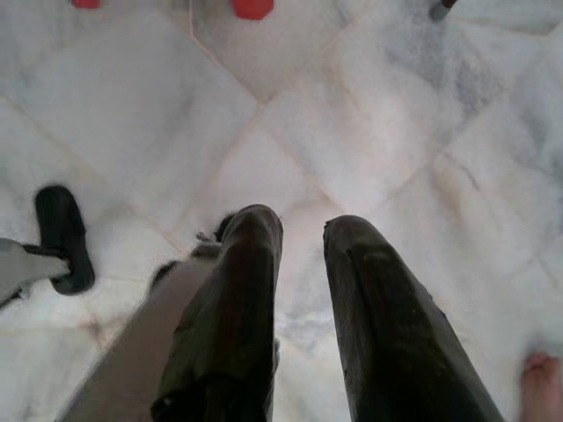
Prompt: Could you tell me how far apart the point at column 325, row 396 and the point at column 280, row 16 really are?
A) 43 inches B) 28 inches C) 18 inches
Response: B) 28 inches

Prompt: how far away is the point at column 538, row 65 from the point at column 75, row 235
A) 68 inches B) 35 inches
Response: B) 35 inches

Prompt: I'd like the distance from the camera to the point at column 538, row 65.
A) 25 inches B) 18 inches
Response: A) 25 inches

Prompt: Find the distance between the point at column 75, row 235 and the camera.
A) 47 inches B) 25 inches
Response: B) 25 inches

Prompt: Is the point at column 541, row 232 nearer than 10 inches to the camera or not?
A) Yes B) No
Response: B) No

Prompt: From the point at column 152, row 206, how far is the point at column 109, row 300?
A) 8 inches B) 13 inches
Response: A) 8 inches

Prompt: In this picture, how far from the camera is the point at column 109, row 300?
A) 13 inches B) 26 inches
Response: B) 26 inches

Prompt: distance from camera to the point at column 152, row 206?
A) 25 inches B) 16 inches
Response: A) 25 inches

